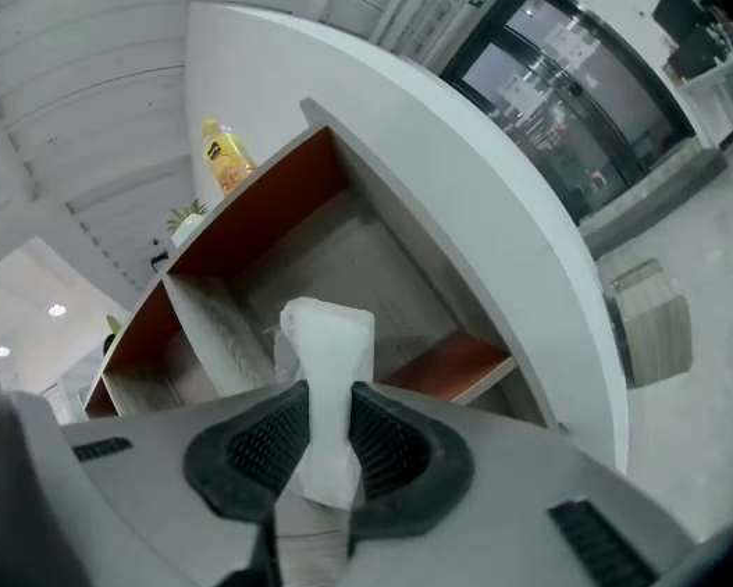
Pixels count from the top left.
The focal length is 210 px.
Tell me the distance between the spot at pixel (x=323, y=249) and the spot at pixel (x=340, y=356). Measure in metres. I get 0.227 metres.
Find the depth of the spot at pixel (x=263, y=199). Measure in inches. Around 8.0 inches.
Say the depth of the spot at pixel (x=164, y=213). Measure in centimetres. That's 155.0 centimetres.
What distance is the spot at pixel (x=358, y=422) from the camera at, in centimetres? The camera is 10.2 centimetres from the spot at pixel (x=358, y=422).
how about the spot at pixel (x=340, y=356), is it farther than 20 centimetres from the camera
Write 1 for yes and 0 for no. 0
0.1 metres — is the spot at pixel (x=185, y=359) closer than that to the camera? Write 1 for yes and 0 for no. 0
